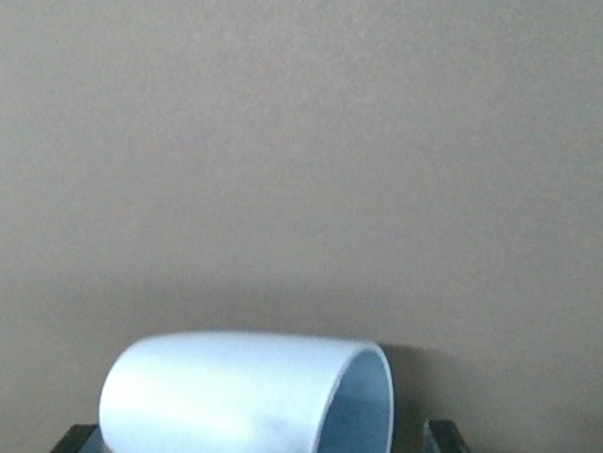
In the depth comparison of the cup at column 247, row 443 and pixel column 107, row 415, the closer one is the cup at column 247, row 443.
In the depth comparison of pixel column 305, row 208 and pixel column 158, row 446, the closer one is pixel column 158, row 446.
In the depth comparison of pixel column 338, row 311 and pixel column 264, row 363, the closer one is pixel column 264, row 363.
Relative to the camera, pixel column 342, row 193 sits at a depth of 25 cm.
The distance from the camera to pixel column 429, row 11 is 23 cm.
A string stretched from the cup at column 247, row 443 to pixel column 158, row 446 would measure 4 cm.
